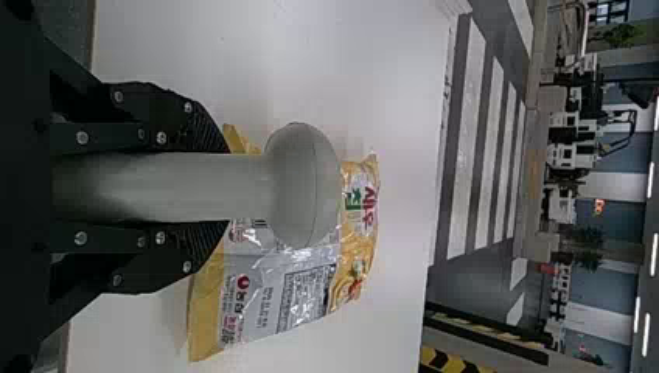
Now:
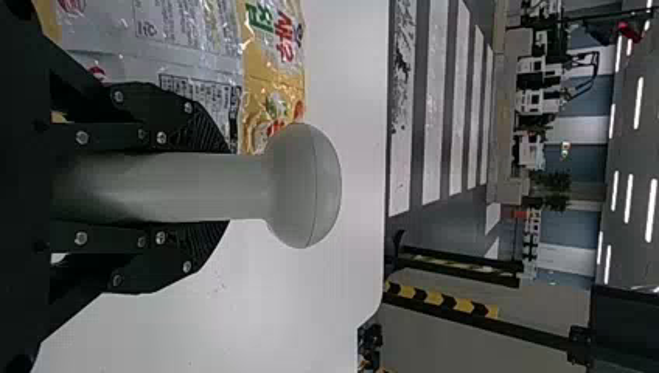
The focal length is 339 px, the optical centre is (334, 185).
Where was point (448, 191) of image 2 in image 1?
[473, 246]
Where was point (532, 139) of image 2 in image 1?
[563, 193]
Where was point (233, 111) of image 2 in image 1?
[328, 282]
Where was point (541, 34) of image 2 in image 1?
[575, 91]
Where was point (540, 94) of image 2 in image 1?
[572, 148]
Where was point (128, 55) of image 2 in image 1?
[267, 266]
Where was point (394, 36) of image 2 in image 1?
hidden
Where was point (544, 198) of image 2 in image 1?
[575, 254]
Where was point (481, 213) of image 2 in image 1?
[506, 267]
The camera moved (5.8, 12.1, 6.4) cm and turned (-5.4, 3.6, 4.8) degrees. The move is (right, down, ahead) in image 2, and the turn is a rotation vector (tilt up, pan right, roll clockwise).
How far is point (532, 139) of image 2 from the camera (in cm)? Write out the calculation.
Match in image 1: (563, 193)
Lens distortion: small
Without the rotation = (563, 193) rotated by (5.4, -3.6, -4.8) degrees = (533, 144)
Parallax in y = 144 - 139 = 5 px, too small to triangulate
Estimated depth: about 818.9 cm
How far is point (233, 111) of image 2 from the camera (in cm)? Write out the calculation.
Match in image 1: (328, 282)
Lens distortion: small
Without the rotation = (328, 282) rotated by (5.4, -3.6, -4.8) degrees = (314, 249)
Parallax in y = 249 - 111 = 138 px
Pixels from centre = 249 - 185 = 64 px
Depth = (focal length * move down - pixels from centre * move ahead) / parallax = (339 * 12.1 - 64 * 6.4) / 138 = (4101.9 - 409.6) / 138 = 3692.3 / 138 = 26.8 cm
